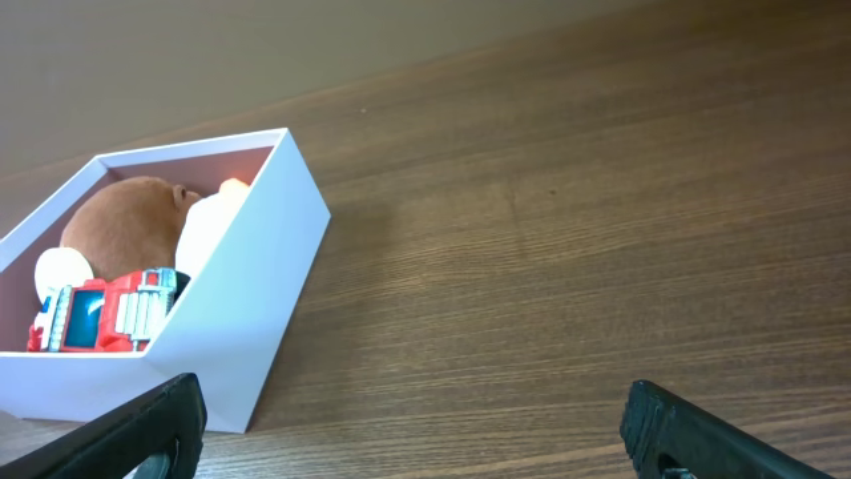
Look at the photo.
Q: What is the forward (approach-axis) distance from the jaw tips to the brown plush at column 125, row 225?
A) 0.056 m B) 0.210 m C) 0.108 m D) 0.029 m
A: B
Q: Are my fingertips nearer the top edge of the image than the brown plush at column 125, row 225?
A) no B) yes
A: A
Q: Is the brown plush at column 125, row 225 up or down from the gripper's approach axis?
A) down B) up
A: A
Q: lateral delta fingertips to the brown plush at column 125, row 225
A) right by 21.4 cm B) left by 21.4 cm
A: B
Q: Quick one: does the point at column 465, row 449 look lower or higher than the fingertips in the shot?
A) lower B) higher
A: A
